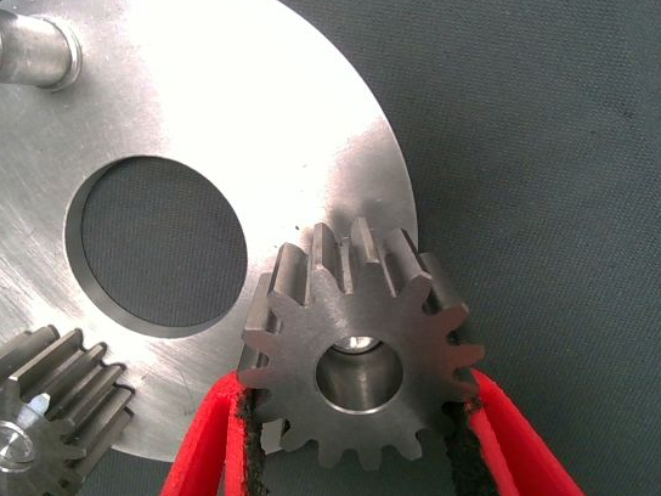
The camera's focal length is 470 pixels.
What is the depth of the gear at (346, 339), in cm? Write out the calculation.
Physical size ≈ 4.8 cm
Opposite edges: (287, 244), (420, 455)
Size in the image = √((420 - 287)² + (455 - 244)²) = 249 px
Depth = focal length × physical size / size in the image = 470 × 4.8 / 249 = 9.1 cm
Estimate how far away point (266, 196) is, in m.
0.116
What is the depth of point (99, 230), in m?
0.130
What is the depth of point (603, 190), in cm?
11.3
